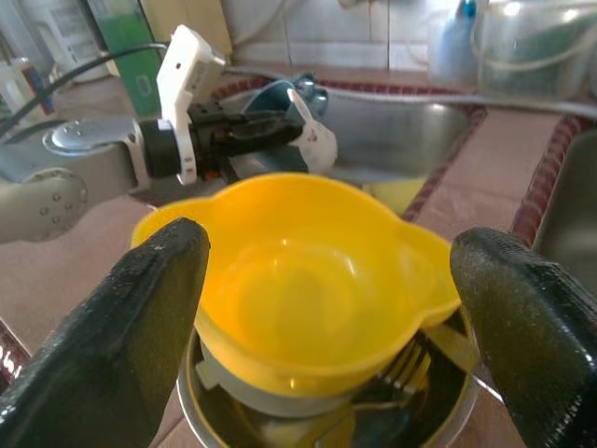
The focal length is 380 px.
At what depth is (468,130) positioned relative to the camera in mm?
381

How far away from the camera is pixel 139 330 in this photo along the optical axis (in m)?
0.060

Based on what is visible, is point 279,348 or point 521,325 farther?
point 279,348

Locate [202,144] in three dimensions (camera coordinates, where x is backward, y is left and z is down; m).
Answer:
(-0.289, 0.075, -0.057)

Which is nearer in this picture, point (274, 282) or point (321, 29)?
point (274, 282)

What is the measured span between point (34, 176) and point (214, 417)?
0.173m

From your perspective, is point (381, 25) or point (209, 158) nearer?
point (209, 158)

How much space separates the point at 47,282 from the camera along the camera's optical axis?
289 millimetres

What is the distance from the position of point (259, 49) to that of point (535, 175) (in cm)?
53.9

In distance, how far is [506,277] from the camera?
0.076 meters

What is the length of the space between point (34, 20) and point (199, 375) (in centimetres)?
87.1

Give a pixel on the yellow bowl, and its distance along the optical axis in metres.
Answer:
(309, 280), 0.199 metres

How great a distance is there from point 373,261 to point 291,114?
19.5cm

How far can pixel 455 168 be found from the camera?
0.327m

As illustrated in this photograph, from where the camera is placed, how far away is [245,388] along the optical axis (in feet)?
0.551

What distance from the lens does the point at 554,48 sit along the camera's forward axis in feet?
1.133

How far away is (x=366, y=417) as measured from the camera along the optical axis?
15.8 cm

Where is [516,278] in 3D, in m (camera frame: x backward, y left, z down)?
(-0.074, -0.042, 0.012)
